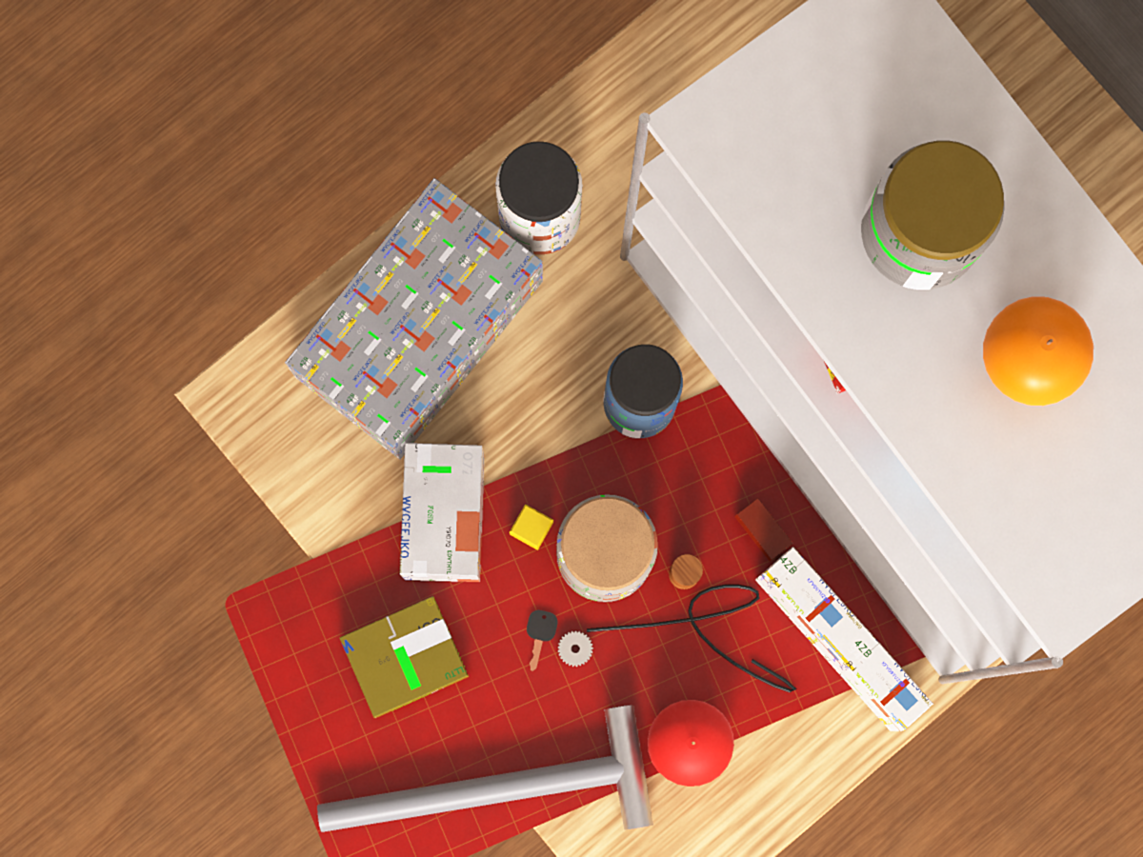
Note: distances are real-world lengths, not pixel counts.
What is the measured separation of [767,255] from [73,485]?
1.53 meters

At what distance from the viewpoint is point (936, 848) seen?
3020 mm

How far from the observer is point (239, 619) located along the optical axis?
224.2 cm

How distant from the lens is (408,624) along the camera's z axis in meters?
2.22

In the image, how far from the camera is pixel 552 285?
7.501 ft

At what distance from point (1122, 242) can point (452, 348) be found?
65.6 cm

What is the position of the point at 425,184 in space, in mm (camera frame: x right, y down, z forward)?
(-188, -314, 3122)

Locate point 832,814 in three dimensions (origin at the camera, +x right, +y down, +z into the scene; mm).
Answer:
(325, 481, 3024)

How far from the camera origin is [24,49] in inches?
123.66

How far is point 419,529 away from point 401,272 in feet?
0.76

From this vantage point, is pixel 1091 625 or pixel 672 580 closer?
pixel 1091 625

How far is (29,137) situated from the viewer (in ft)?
10.26

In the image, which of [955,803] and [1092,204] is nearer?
[1092,204]

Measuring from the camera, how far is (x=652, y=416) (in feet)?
7.00

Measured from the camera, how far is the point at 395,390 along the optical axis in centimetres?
217.4

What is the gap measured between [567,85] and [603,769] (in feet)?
2.12

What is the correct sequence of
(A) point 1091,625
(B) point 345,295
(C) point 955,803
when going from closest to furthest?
(A) point 1091,625, (B) point 345,295, (C) point 955,803
